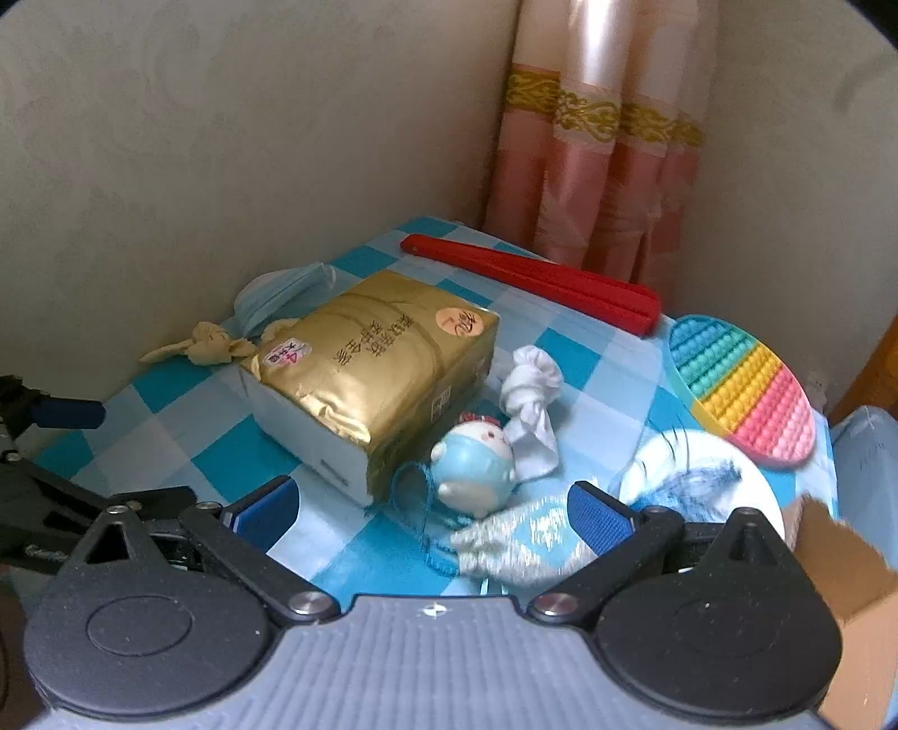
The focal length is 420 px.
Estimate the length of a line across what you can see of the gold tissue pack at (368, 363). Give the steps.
True span ~ 14.2 cm
Edge pixels: (290, 452), (437, 287)
Apparent span = sqrt((437 - 290)**2 + (452 - 287)**2) = 221 px
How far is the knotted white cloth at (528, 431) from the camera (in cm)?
27.8
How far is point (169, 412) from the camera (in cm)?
25.7
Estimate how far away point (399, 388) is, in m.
0.21
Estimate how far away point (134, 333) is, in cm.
26.3
